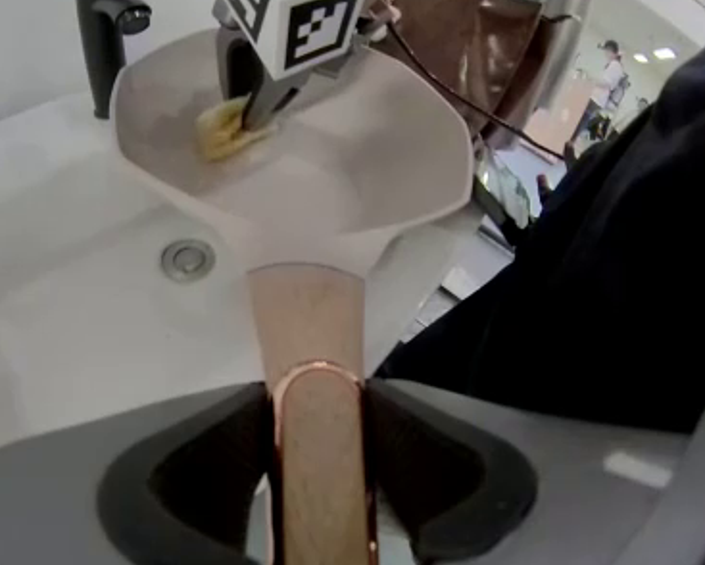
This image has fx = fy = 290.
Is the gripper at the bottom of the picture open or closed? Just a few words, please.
closed around a handle
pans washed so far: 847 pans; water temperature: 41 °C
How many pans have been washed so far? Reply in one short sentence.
So far, 847 pans have been washed.
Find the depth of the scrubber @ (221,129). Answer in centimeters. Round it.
24 centimetres
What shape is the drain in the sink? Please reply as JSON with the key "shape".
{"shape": "round"}
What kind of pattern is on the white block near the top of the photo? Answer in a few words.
black and white checkered squares
